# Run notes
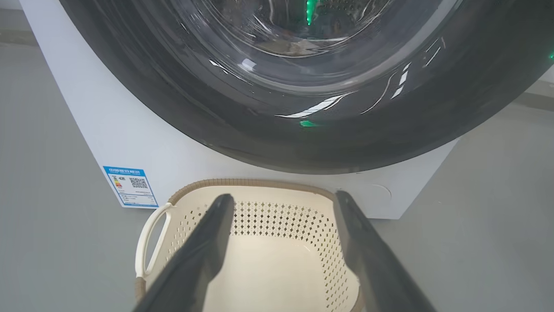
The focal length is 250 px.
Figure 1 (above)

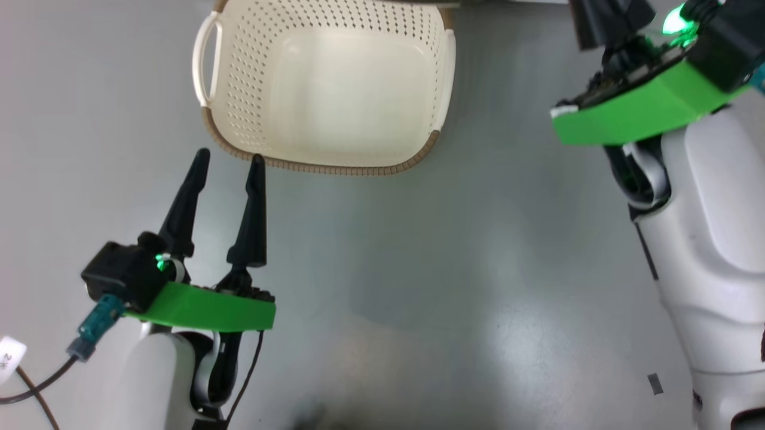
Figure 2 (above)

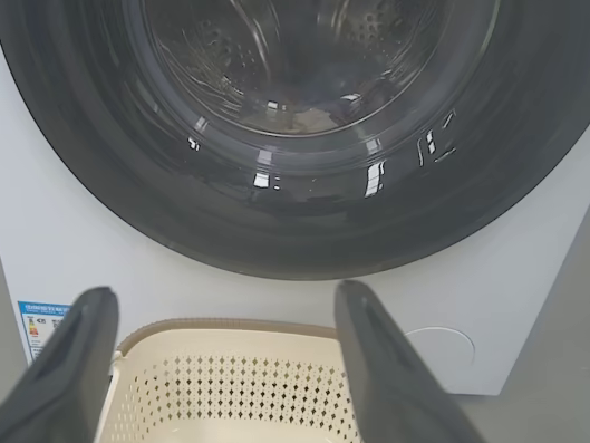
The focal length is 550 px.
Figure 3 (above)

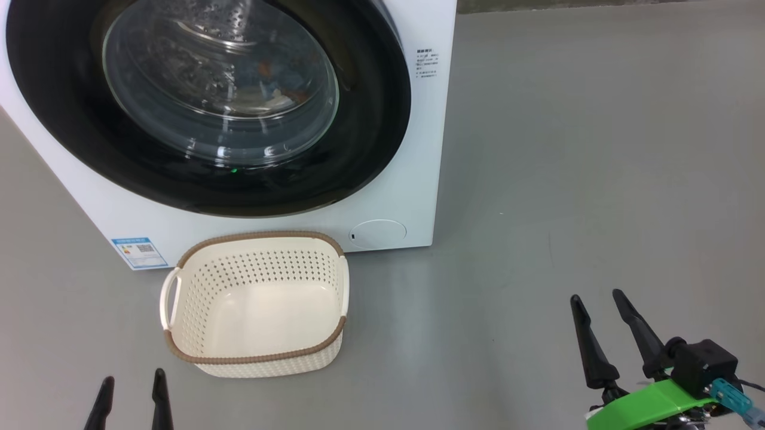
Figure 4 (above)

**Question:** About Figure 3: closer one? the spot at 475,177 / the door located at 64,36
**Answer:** the door located at 64,36

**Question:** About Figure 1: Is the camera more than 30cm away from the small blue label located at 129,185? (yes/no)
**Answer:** yes

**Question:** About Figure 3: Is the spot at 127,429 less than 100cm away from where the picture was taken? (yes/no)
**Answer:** yes

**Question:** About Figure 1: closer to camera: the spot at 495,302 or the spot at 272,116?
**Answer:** the spot at 272,116

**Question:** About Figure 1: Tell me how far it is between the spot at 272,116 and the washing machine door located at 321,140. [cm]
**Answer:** 7.1cm

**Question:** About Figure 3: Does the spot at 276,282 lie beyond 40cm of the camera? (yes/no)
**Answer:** yes

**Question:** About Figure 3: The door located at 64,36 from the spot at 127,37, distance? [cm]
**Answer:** 5.2cm

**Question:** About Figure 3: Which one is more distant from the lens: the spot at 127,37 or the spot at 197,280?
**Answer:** the spot at 197,280

